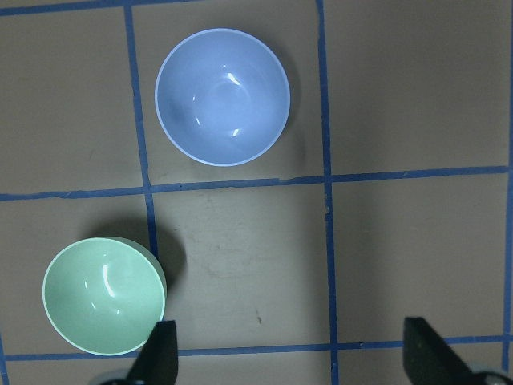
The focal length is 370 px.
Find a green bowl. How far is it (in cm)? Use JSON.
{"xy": [104, 297], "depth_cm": 50.9}
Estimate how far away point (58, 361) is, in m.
0.540
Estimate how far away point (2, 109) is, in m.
0.489
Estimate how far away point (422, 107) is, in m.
0.475
